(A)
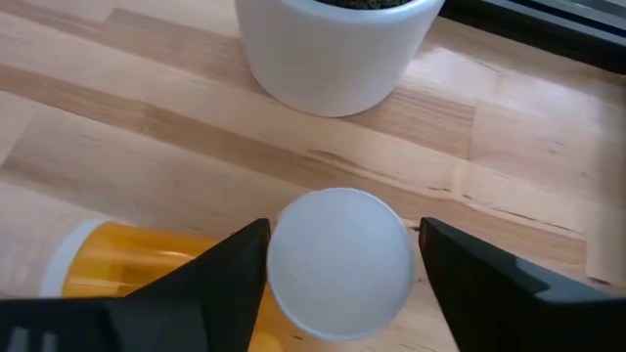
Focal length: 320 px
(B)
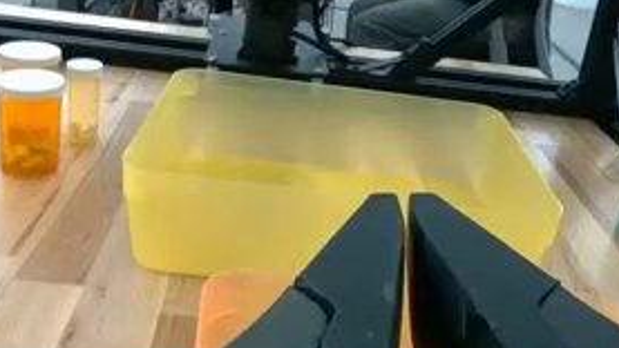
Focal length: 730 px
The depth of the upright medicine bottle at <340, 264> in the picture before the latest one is nine centimetres.
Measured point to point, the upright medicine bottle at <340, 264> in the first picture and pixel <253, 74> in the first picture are twelve centimetres apart.
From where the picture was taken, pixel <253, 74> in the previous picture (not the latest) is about seventeen centimetres away.
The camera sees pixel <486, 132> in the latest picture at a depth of fifty-seven centimetres.
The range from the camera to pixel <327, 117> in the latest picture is fifty-nine centimetres.
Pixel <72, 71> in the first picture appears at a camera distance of seventeen centimetres.
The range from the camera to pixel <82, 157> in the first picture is fifteen centimetres.
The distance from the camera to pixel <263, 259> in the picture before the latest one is nine centimetres.
